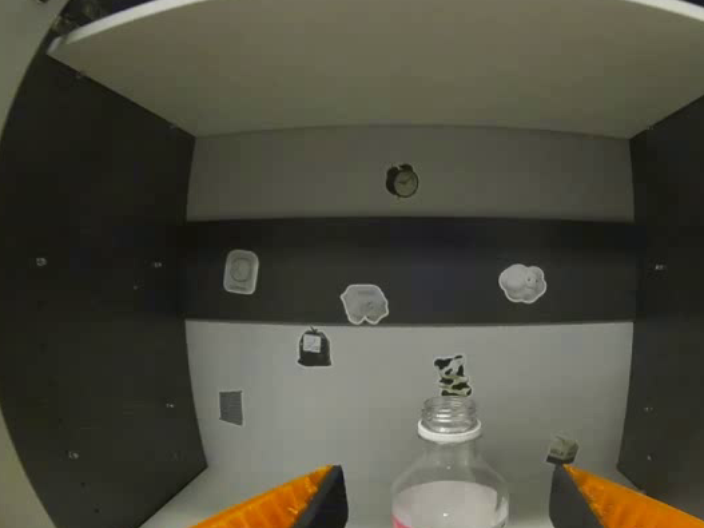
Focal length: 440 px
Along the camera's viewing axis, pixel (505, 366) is 391 millimeters out.
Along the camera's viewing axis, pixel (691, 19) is 150 millimeters out.
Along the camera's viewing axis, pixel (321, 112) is 391 millimeters out.
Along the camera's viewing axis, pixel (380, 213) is 415 millimeters out.
